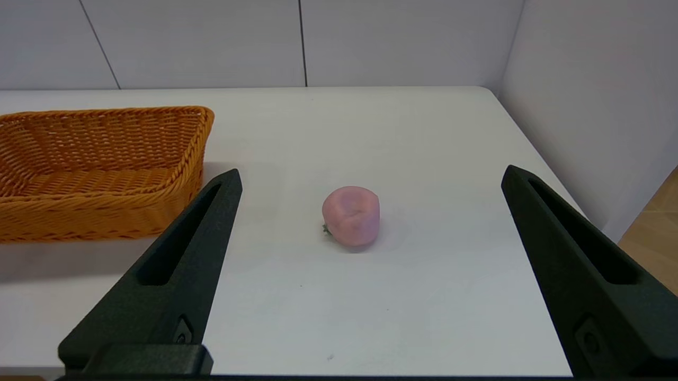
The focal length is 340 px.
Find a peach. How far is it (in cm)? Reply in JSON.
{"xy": [351, 215], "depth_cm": 34.4}
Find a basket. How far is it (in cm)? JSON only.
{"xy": [101, 169], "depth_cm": 48.1}
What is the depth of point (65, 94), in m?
0.740
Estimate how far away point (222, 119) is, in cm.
61.6
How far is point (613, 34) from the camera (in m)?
0.397
